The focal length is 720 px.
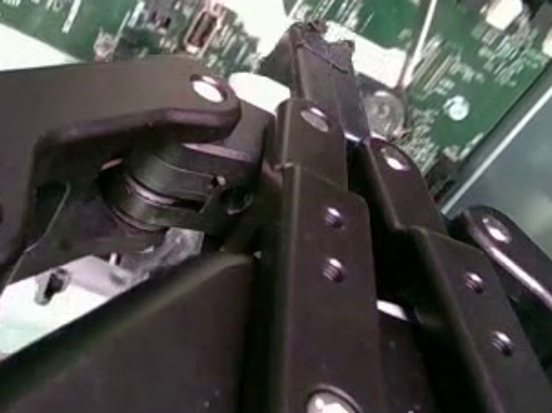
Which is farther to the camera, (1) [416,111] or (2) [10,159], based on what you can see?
(1) [416,111]

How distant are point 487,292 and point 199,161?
0.045 m

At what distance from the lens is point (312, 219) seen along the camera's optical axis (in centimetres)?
9.2

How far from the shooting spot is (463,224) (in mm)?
122

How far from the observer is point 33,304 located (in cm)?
18.2

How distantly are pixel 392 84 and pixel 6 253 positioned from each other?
0.180m

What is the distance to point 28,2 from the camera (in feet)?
0.706

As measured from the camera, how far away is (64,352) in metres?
0.067

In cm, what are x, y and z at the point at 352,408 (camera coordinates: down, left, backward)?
(1.8, -0.7, -6.9)

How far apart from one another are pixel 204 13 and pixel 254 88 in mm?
77

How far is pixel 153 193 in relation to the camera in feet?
0.360

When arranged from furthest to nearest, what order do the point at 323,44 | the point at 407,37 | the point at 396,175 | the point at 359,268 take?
1. the point at 407,37
2. the point at 323,44
3. the point at 396,175
4. the point at 359,268

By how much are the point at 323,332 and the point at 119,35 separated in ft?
0.557

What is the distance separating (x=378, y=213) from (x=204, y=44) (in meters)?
0.116

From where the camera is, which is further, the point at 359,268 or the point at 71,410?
the point at 359,268

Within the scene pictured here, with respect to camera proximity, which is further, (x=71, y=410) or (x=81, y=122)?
(x=81, y=122)

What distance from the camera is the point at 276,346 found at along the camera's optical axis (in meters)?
0.072

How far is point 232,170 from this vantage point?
4.46 inches

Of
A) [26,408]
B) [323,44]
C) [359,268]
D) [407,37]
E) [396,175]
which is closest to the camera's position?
[26,408]

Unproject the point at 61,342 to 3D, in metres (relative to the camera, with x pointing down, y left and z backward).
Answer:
(0.013, 0.020, -0.068)

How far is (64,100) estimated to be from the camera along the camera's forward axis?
93 millimetres

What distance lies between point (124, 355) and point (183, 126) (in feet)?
0.143

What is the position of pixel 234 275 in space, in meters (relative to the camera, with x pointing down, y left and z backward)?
(0.008, 0.005, -0.087)
